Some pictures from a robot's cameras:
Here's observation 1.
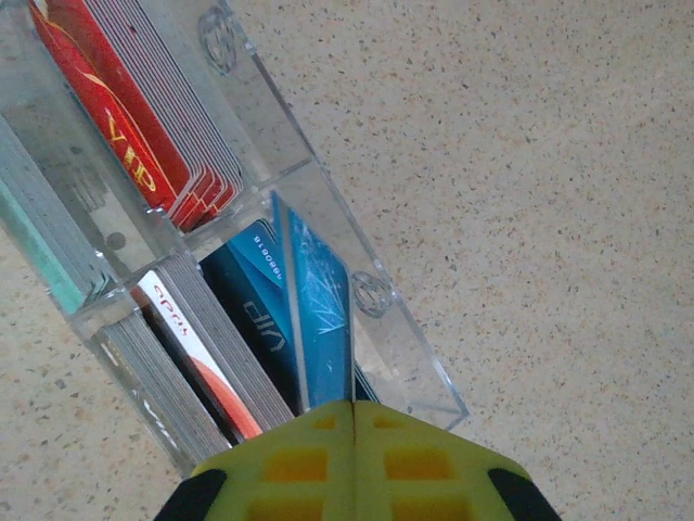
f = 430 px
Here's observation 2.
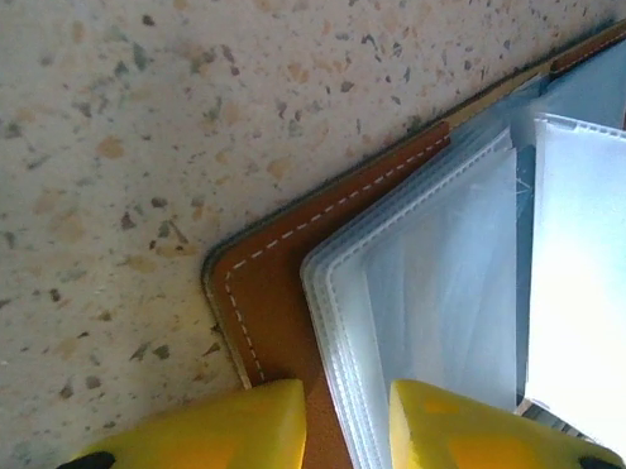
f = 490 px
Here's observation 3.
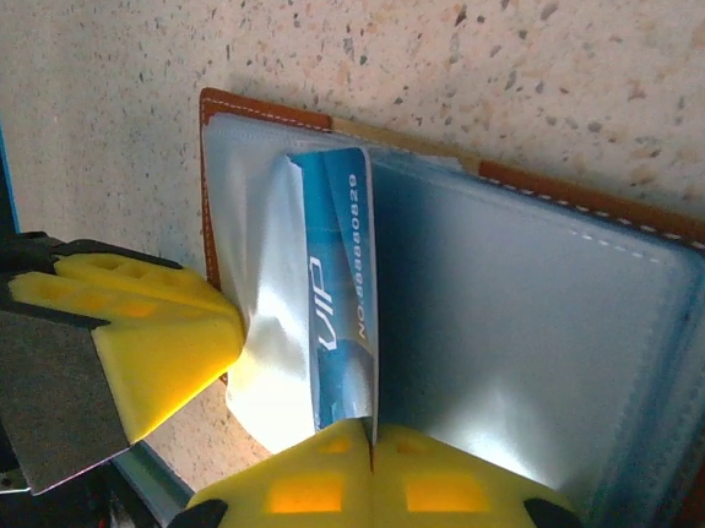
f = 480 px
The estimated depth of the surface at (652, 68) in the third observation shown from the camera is 6.6 centimeters.
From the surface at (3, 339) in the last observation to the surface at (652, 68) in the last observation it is 14.9 centimeters.
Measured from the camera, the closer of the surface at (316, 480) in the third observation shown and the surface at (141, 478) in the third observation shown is the surface at (316, 480) in the third observation shown.
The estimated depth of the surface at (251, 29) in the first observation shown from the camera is 22.5 centimeters.
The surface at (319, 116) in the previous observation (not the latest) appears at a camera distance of 8.1 centimeters.
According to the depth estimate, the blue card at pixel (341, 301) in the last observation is 9.5 centimeters from the camera.
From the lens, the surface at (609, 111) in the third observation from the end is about 31.6 centimeters away.
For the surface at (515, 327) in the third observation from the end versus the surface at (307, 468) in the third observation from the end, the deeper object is the surface at (515, 327) in the third observation from the end.
